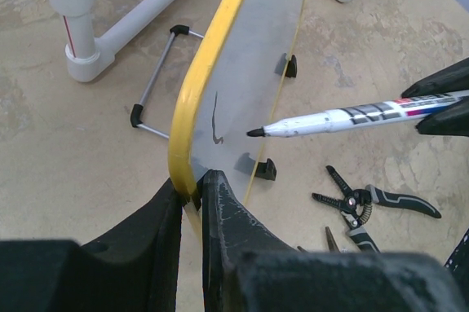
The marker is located 10 centimeters from the end effector's fingertips.
